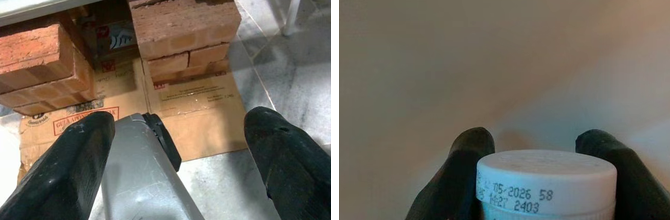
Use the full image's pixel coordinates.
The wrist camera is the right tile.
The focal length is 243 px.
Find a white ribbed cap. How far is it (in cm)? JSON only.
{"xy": [546, 201], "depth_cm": 5.5}
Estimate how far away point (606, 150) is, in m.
0.076
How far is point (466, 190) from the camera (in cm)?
6.0
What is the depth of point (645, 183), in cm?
6.2
